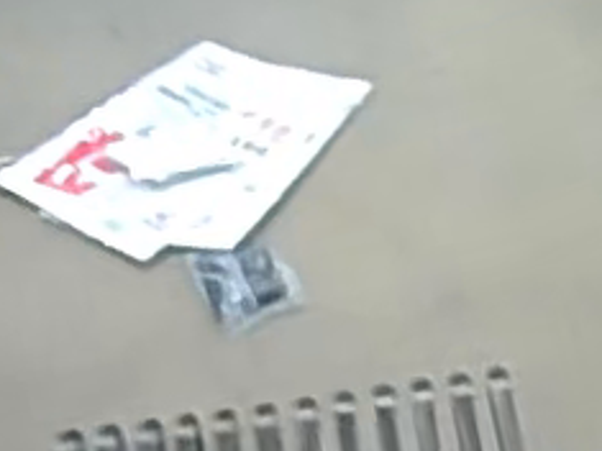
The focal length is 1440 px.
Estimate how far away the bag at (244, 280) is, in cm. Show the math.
Edges: (202, 300), (292, 269)
Actual span ≈ 8.0 cm
Span in the image = sqrt((292 - 202)^2 + (300 - 269)^2) = 95 px
Distance = focal length * actual span / span in the image = 1440 * 8.0 / 95 = 121.3 cm
